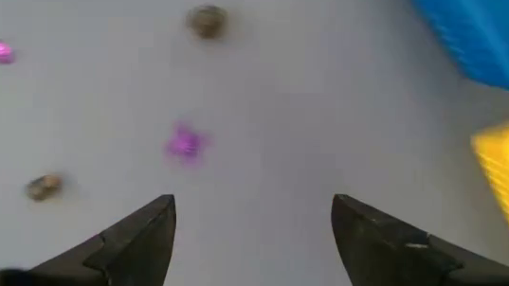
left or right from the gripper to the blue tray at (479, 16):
Right
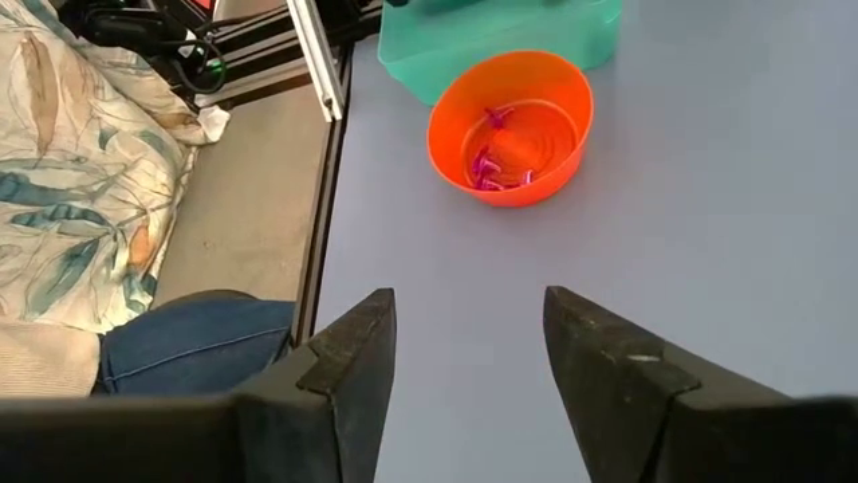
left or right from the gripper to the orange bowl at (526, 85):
Right
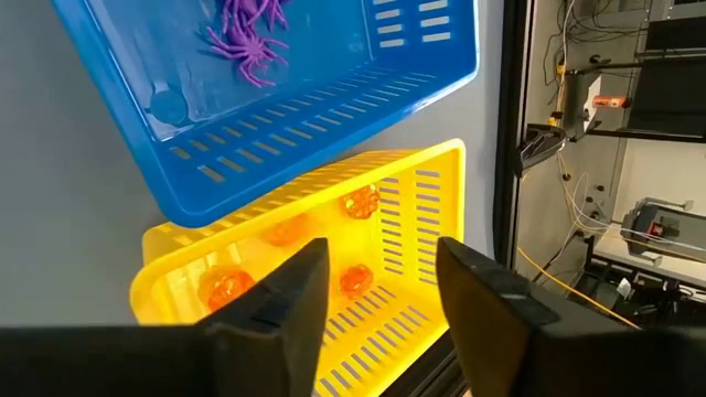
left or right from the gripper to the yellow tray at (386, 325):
Right
